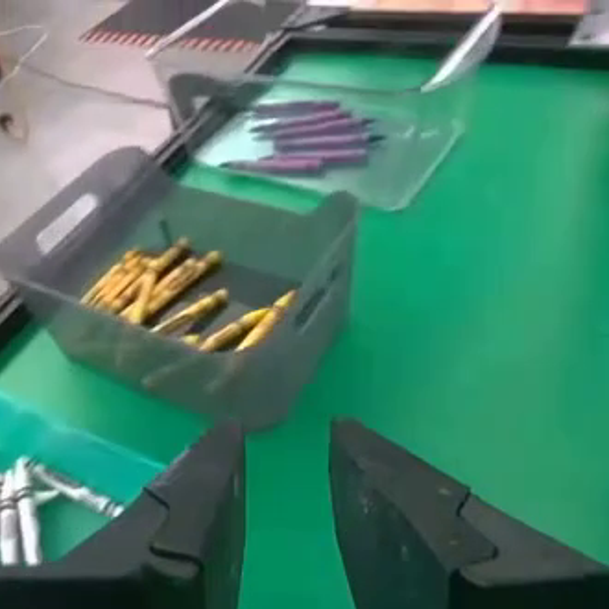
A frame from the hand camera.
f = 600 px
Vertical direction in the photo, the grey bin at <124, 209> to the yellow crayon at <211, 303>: down.
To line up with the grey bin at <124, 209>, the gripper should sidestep left.
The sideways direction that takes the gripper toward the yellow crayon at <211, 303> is left.
